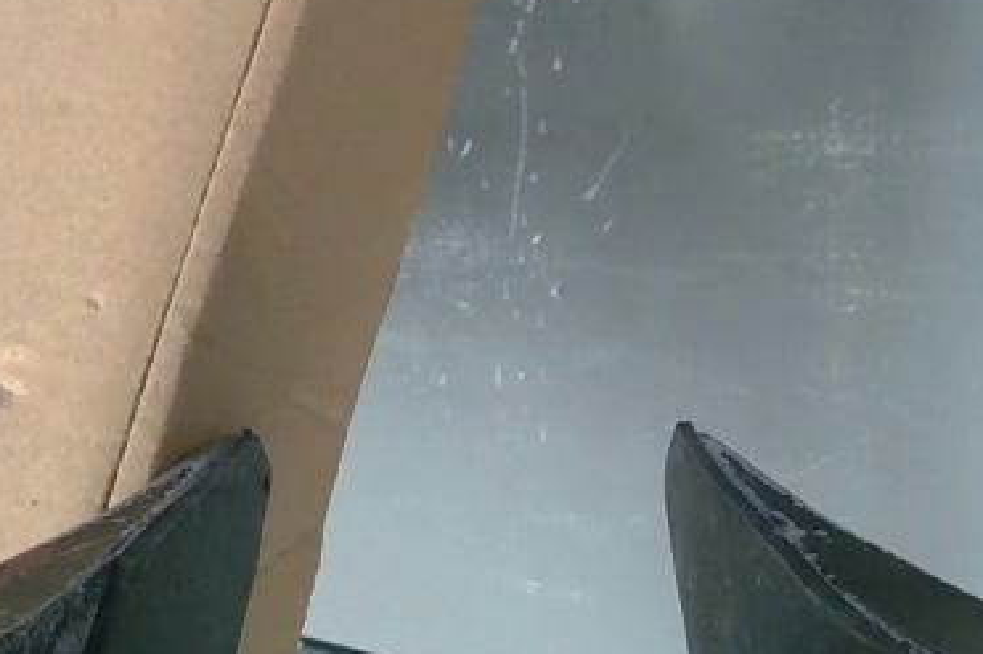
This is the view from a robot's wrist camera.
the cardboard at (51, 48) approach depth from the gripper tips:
5.0 cm
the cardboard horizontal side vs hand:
left
